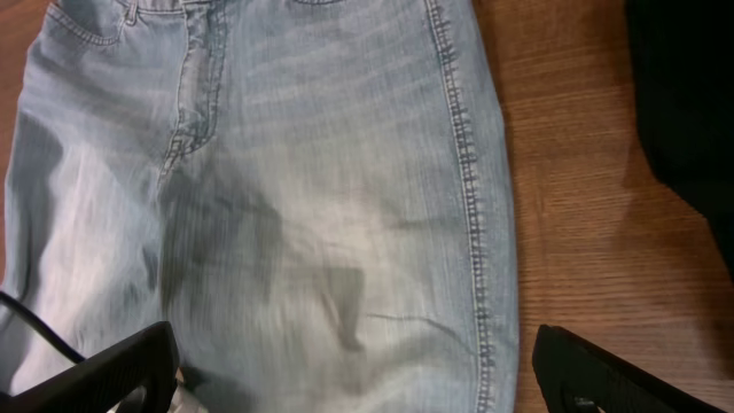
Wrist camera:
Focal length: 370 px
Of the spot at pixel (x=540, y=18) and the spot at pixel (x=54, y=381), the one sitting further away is the spot at pixel (x=540, y=18).
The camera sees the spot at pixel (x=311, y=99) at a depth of 0.289 m.
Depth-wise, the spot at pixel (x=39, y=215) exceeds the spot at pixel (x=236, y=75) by 0.065 m.
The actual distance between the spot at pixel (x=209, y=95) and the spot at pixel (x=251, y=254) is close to 0.143 m.
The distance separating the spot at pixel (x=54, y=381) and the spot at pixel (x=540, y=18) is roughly 0.288 m.
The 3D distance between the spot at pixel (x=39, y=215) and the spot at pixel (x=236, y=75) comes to 0.263 m.
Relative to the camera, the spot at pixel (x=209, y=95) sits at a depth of 0.320 m.
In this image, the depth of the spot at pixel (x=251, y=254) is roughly 0.295 m.
